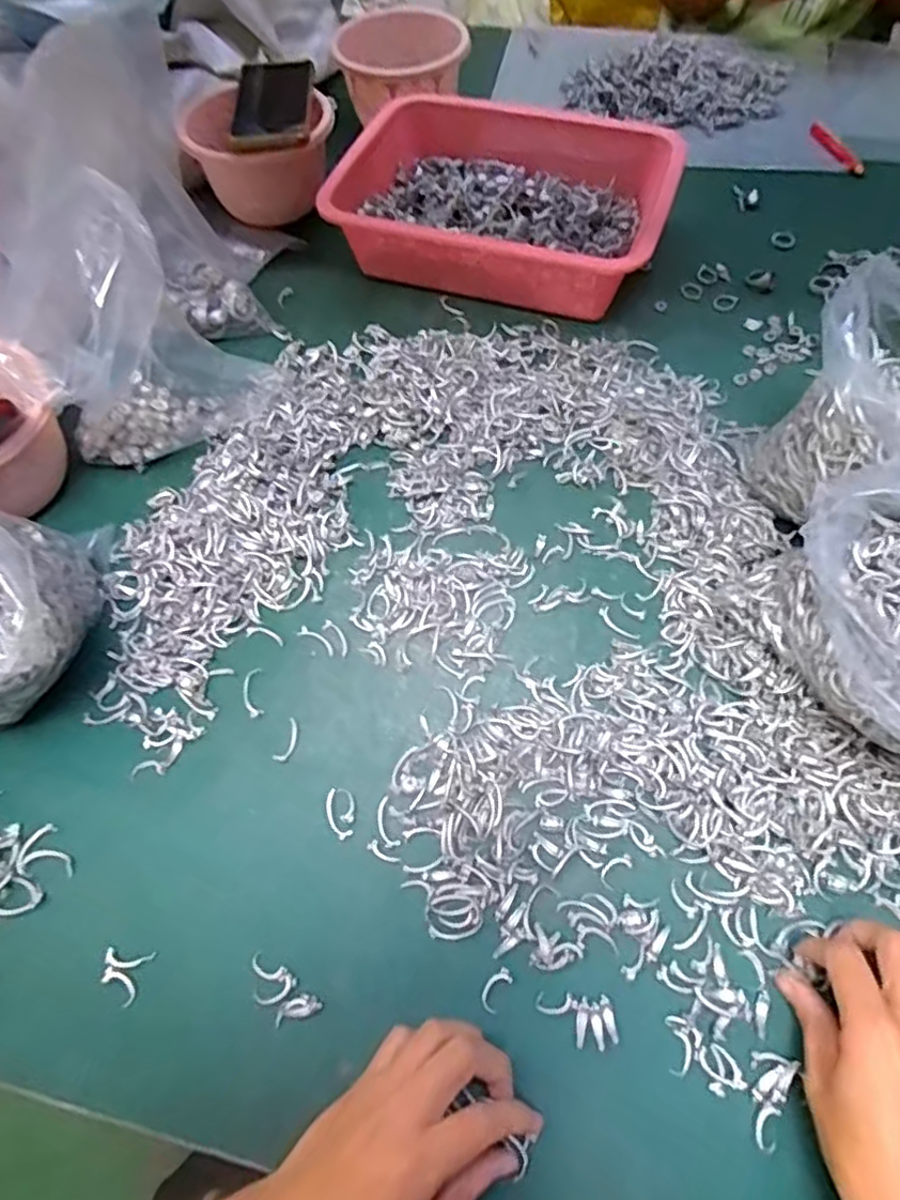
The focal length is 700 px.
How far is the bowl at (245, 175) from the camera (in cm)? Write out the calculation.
Edges: (177, 129), (333, 129)
Physical span ~ 15.6 cm
Apparent span = 333 - 177 = 156 px
Distance from the camera = focal length * physical span / apparent span = 700 * 15.6 / 156 = 70.0 cm
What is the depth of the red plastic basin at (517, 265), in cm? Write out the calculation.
Edges: (327, 177), (659, 242)
Physical span ~ 32.6 cm
Apparent span = sqrt((659 - 327)**2 + (242 - 177)**2) = 338 px
Distance from the camera = focal length * physical span / apparent span = 700 * 32.6 / 338 = 67.5 cm
